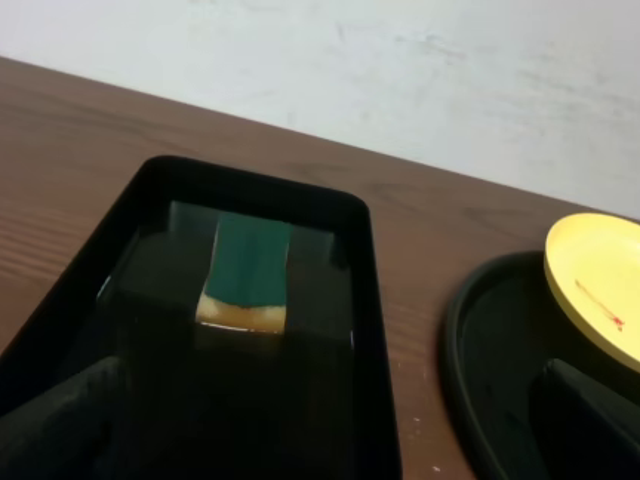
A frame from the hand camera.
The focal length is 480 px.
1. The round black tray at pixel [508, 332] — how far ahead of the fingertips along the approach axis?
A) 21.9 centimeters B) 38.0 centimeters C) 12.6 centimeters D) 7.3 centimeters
A) 21.9 centimeters
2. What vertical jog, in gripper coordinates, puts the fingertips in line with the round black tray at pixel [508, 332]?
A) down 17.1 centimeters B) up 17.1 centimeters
A) down 17.1 centimeters
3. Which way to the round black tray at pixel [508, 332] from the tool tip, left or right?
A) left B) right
B) right
